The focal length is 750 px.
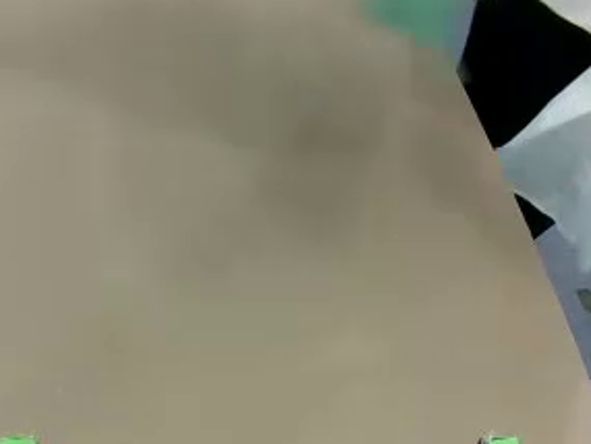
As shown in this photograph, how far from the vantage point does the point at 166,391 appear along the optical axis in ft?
2.049

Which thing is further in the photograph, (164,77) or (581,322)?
(581,322)

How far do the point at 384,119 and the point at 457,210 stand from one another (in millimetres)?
123

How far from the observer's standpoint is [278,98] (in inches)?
30.51

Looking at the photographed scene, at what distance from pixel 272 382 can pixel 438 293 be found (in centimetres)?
18.9

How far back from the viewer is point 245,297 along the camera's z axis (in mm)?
676

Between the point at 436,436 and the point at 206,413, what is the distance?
211mm

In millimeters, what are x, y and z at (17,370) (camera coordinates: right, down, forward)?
(-235, 125, 602)

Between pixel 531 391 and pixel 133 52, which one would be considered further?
pixel 133 52

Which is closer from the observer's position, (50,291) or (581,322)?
(50,291)

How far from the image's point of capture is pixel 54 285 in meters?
0.642

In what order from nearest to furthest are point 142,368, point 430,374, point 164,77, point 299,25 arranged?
point 142,368 < point 430,374 < point 164,77 < point 299,25

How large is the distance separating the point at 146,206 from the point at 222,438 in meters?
0.226

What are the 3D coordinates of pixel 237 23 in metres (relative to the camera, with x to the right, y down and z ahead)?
(-0.061, -0.217, 0.806)

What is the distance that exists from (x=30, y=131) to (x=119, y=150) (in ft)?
0.297

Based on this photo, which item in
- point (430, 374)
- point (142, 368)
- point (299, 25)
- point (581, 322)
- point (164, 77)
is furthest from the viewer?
point (581, 322)

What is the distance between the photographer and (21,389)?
23.50 inches

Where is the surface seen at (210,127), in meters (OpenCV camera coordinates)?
(-0.084, -0.094, 0.744)

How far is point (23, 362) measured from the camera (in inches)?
23.90

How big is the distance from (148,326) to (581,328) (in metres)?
1.421

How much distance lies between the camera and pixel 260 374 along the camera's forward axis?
2.127 ft

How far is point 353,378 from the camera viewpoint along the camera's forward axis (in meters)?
0.666

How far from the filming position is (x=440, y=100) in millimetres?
824
